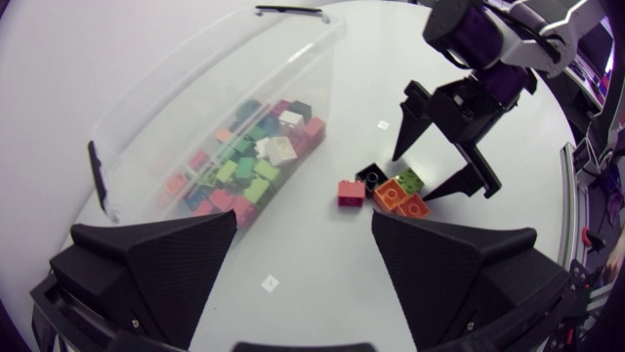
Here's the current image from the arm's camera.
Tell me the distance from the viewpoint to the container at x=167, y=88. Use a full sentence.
The camera depth at the container at x=167, y=88 is 9.4 inches.
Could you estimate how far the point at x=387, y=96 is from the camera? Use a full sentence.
The camera sees the point at x=387, y=96 at a depth of 14.6 inches.
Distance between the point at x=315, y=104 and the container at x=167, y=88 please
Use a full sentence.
From the point at x=315, y=104 to the container at x=167, y=88 it is 7.6 inches.
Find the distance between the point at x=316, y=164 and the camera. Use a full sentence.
The z-distance from the camera to the point at x=316, y=164 is 12.4 inches.
